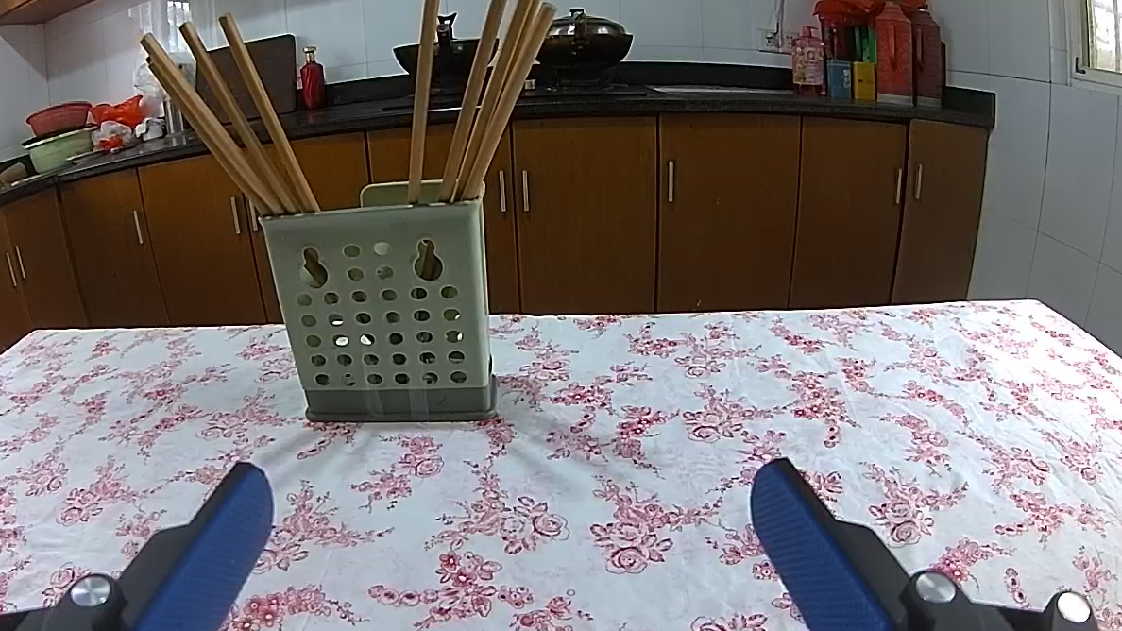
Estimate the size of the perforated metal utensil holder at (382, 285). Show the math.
Real size ≈ 15.3 cm
Edge pixels: (369, 185), (387, 420)
Apparent size = sqrt((387 - 369)^2 + (420 - 185)^2) = 236 px
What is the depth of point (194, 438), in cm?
34.7
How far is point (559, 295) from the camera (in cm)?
158.0
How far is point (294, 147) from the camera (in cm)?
142.8
